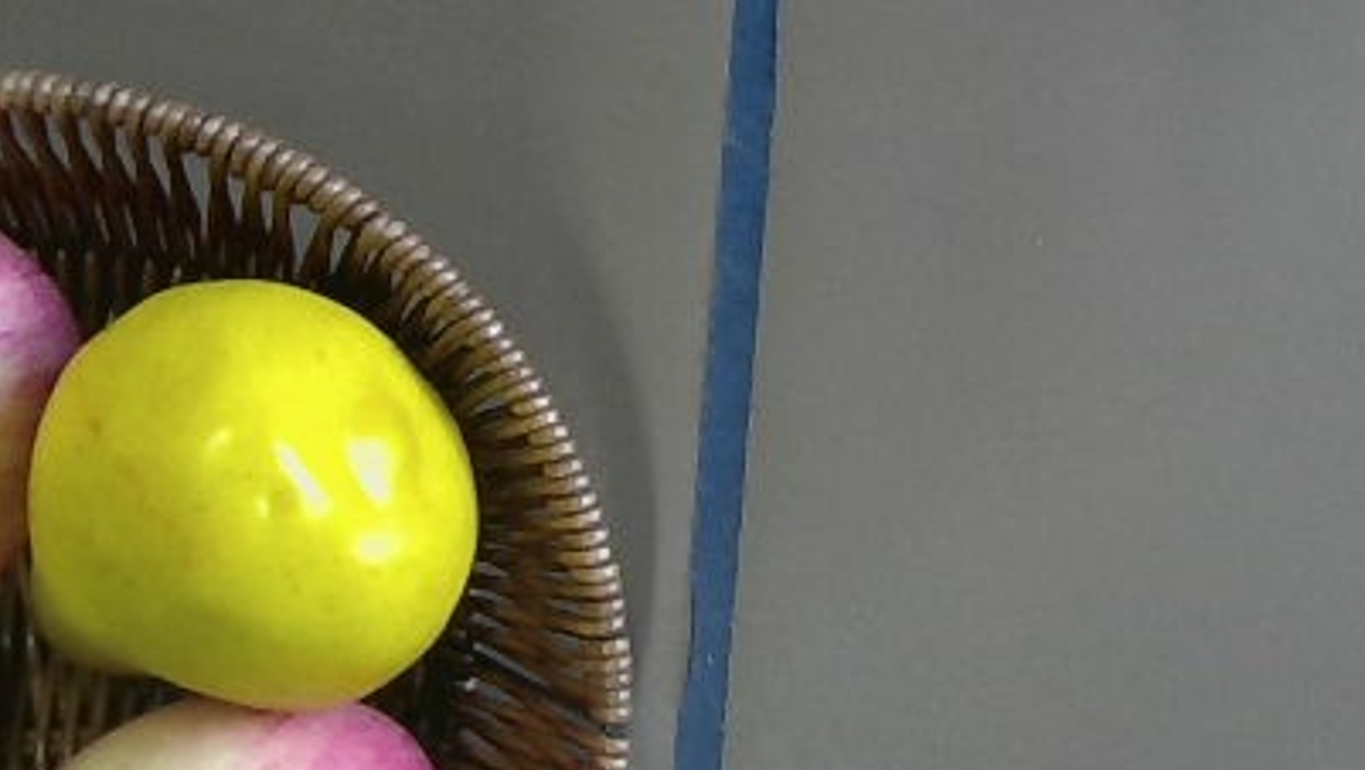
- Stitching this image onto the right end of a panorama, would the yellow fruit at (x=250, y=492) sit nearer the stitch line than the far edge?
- yes
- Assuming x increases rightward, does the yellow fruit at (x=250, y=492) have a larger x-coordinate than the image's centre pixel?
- no
